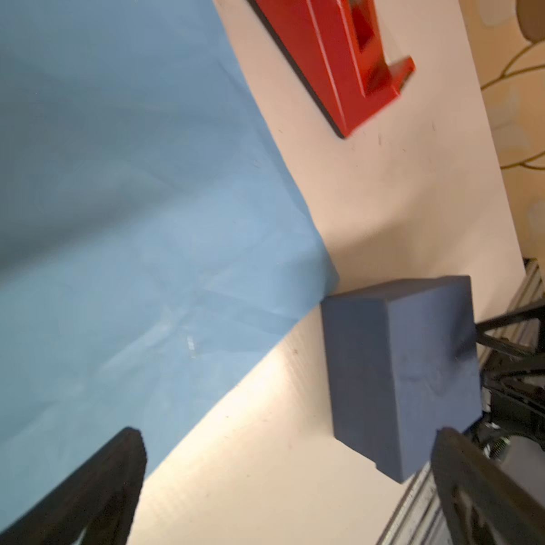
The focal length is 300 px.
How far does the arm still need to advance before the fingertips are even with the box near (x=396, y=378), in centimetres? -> 11.0 centimetres
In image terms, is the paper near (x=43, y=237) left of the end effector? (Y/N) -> Y
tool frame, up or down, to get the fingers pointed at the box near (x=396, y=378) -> Down
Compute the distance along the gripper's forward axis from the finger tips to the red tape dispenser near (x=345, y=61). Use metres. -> 0.226 metres
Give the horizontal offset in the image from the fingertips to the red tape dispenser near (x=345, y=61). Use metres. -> Right 0.046 metres
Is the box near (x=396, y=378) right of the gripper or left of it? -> Right
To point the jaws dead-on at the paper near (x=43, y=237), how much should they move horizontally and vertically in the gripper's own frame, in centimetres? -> Left 13.5 centimetres, then up 2.8 centimetres
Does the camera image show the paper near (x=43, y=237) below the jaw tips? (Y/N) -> N
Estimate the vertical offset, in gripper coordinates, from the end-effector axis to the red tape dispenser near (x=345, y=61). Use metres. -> Up 0.118 metres
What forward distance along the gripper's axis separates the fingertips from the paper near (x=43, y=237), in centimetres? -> 9.4 centimetres
